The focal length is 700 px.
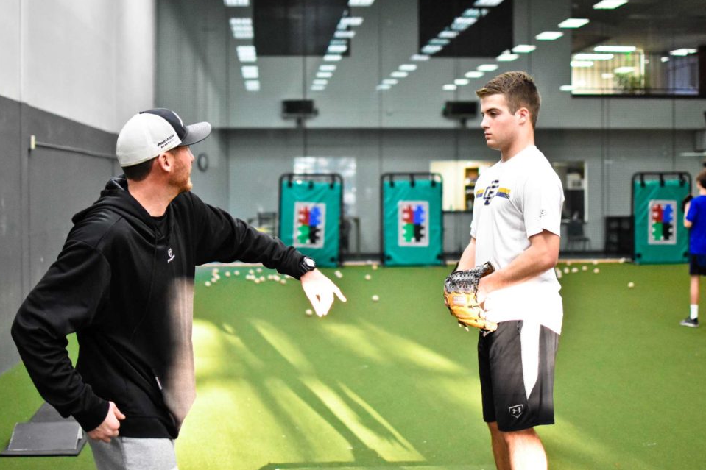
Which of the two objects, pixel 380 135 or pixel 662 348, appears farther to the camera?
pixel 380 135

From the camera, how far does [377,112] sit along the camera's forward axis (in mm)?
16178

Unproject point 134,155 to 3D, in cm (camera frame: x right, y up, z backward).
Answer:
(-68, 25, -217)

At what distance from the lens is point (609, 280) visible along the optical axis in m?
12.2

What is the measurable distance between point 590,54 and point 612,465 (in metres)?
14.5

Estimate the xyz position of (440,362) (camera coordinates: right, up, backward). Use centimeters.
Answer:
(78, -113, -626)

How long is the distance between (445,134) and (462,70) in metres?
1.54

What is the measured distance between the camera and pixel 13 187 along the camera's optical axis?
6634 mm

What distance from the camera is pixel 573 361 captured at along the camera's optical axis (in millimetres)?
6280

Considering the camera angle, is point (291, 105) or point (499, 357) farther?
point (291, 105)

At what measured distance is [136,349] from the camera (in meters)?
2.14

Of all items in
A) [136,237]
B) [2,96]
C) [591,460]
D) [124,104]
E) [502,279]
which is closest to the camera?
[136,237]

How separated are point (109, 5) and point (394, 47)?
714 centimetres

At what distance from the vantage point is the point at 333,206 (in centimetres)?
1460

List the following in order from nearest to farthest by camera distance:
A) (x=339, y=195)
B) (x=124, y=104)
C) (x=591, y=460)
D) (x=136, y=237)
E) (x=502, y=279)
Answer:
(x=136, y=237)
(x=502, y=279)
(x=591, y=460)
(x=124, y=104)
(x=339, y=195)

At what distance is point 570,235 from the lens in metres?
16.5

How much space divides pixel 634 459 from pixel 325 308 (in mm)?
2407

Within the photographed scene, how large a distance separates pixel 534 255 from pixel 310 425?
2.49 meters

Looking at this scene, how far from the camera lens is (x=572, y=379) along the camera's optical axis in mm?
5669

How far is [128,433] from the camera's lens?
2.11 m

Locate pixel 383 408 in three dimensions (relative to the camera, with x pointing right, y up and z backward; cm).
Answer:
(21, -122, -495)

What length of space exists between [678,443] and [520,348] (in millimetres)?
2204

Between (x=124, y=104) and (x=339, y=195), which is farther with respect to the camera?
(x=339, y=195)
